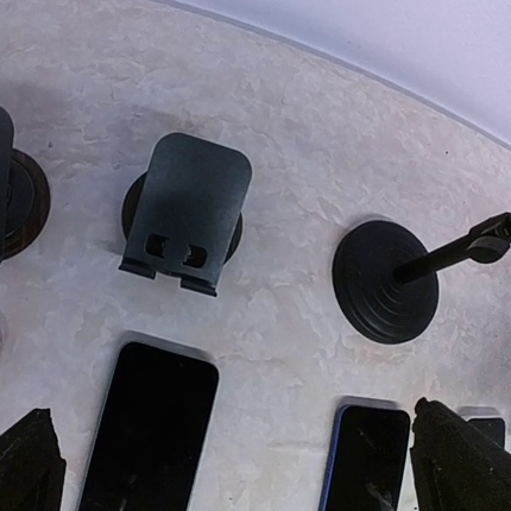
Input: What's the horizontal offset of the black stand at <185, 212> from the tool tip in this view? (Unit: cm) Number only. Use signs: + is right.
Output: -3.0
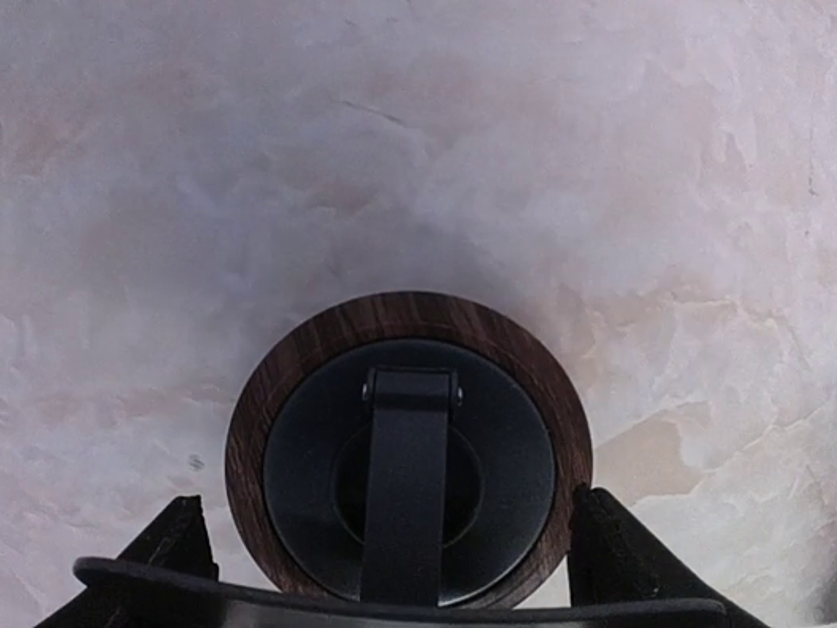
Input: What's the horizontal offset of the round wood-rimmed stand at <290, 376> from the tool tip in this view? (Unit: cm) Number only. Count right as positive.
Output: -2.3
